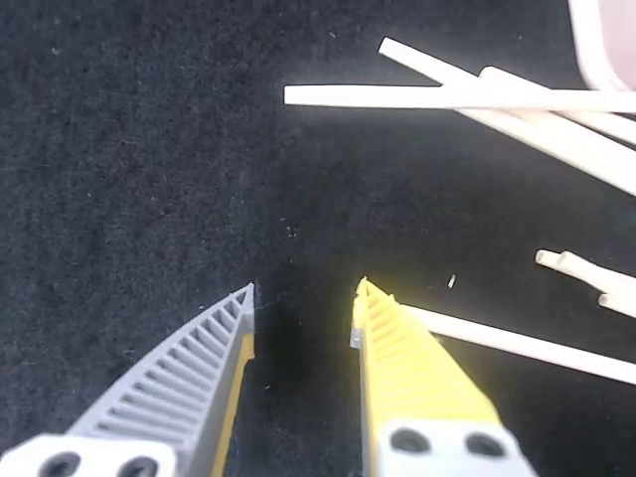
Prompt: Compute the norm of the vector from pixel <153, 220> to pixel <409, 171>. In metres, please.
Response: approx. 0.077 m

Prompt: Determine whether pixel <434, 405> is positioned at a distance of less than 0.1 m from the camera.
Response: yes

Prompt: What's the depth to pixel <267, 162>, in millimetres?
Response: approx. 135 mm

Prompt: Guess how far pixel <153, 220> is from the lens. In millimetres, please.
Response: approx. 132 mm

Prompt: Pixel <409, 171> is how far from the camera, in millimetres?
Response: approx. 136 mm

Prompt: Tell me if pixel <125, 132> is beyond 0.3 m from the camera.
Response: no

